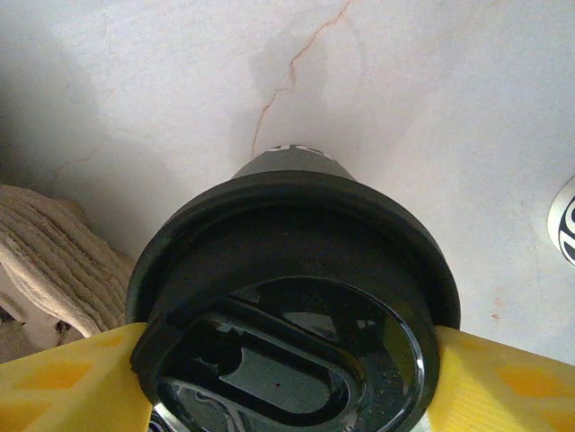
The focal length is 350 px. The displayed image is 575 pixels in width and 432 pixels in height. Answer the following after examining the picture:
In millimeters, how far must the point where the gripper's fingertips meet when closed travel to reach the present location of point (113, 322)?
93

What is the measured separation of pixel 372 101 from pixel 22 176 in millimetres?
193

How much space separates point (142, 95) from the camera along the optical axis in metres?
0.17

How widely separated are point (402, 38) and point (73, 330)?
214 mm

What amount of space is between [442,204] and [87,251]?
179 millimetres

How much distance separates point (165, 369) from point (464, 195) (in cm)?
17.4

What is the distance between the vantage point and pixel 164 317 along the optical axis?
0.07 m

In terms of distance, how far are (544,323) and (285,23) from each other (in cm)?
23.6

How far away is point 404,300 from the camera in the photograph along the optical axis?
72 mm

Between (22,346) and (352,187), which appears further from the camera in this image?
(22,346)

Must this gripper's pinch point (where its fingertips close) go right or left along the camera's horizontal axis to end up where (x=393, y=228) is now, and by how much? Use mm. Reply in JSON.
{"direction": "right", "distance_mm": 23}

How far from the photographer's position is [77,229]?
0.505ft

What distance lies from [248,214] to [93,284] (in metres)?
0.10

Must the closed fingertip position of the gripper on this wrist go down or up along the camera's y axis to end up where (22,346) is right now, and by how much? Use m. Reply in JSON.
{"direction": "down", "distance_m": 0.036}

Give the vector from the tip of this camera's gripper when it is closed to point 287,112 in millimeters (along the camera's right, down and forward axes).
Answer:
(-1, -85, 83)

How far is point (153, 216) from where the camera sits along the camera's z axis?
0.20 metres

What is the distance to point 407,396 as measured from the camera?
0.08 m

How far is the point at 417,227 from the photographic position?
3.26 inches

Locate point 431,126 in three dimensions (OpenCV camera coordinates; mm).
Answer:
(74, -45, 177)

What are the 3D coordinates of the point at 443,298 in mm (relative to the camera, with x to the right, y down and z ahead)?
(40, 21, 89)

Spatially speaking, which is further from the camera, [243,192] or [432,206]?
[432,206]

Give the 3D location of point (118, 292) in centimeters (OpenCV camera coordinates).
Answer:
(-7.5, 3.4, 15.7)

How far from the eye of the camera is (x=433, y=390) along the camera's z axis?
3.24 inches

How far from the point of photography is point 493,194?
7.49 inches

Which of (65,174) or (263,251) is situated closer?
(263,251)
